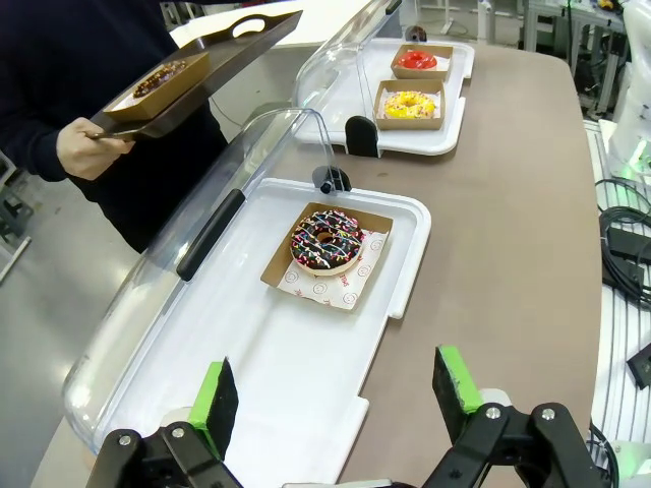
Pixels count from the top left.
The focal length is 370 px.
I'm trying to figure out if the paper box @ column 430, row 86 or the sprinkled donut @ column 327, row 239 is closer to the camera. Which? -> The sprinkled donut.
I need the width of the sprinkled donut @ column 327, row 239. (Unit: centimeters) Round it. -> ~9 cm.
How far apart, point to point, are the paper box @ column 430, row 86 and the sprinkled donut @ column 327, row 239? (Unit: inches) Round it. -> ~17 in.
